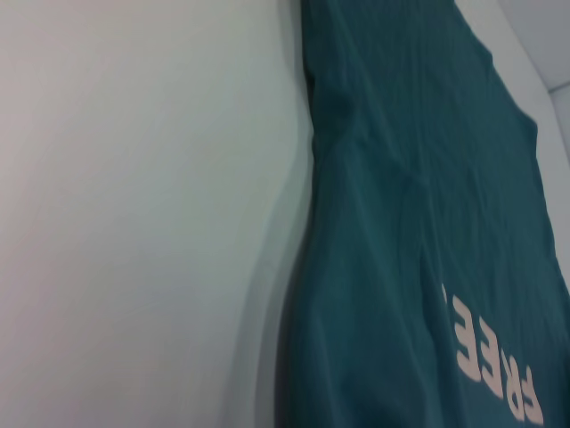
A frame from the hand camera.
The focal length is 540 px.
Compute the depth of pixel (378, 123) in camera coordinates. Measure in cm. Tell me briefly.
Approximately 36.5 cm.

what depth is pixel (467, 248) at
Measure in cm. Tell me briefly.
The depth is 43.2 cm.

Who is nearer to the camera, pixel (270, 382) or pixel (188, 403)? Tell me briefly.
Should be pixel (188, 403).

Pixel (179, 407) and pixel (450, 234): which of them is farther from the lens? Tell me briefly.
Pixel (450, 234) is the farther one.

Are the camera and pixel (42, 282) separated by more than 20 cm?
No

Estimate the distance that separates pixel (270, 382) and pixel (188, 403). Measure in cm. Tell me briefly.
Looks like 4.3 cm.

